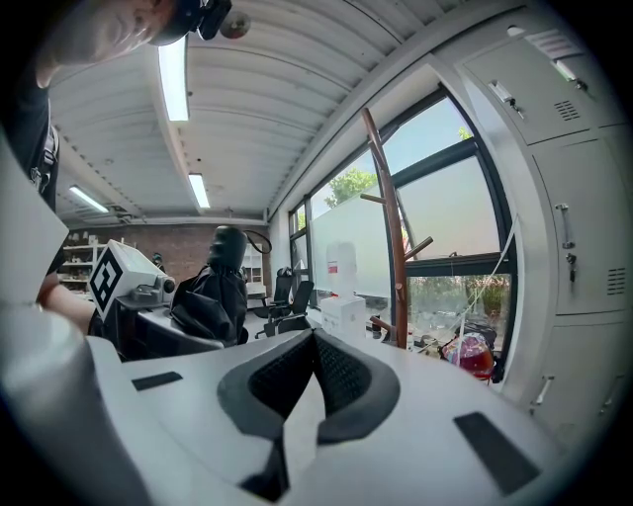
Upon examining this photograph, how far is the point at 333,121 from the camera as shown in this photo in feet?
4.422

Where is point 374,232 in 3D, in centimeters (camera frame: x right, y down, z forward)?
(62.5, -23.2, 153.5)

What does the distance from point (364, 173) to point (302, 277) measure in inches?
91.63

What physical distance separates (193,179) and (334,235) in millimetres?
2273

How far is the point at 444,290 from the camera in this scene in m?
1.004

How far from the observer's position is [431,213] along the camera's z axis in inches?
41.44

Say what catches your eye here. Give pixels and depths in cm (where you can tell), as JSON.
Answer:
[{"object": "umbrella", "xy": [213, 296]}, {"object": "coat stand", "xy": [391, 228], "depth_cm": 39.4}]

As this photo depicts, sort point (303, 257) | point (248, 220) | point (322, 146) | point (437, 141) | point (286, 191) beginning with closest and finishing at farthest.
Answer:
1. point (437, 141)
2. point (322, 146)
3. point (286, 191)
4. point (303, 257)
5. point (248, 220)

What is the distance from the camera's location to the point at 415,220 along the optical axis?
1.183 meters

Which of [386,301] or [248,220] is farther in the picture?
[248,220]

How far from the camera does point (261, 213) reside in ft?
13.073

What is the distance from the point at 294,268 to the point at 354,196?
7.301 ft

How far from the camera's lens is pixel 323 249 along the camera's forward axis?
2.415 meters

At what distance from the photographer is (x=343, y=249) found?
122.5 cm

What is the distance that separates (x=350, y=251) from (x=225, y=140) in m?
2.139

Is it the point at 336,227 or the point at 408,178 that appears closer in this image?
the point at 408,178

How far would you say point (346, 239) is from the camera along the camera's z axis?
193.6 centimetres

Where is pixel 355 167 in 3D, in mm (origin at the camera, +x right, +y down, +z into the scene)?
(513, -1135, 1757)
